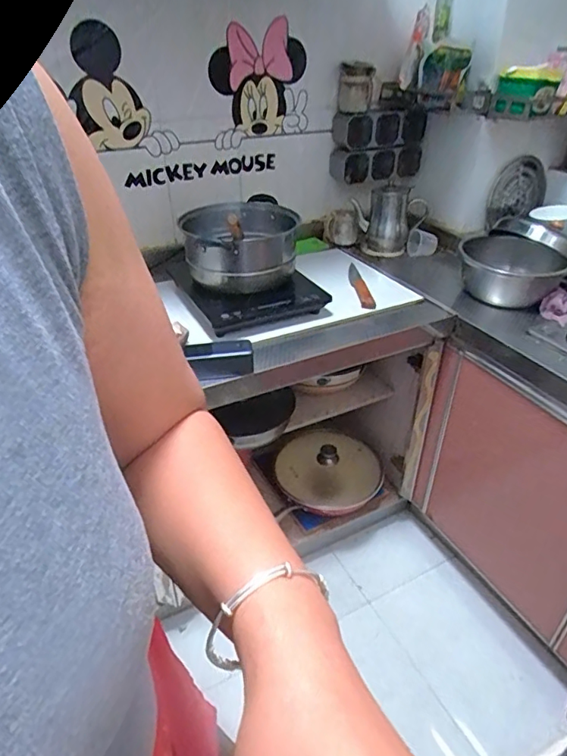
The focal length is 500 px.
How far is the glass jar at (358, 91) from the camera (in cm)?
134.1
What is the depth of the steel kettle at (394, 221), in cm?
140.5
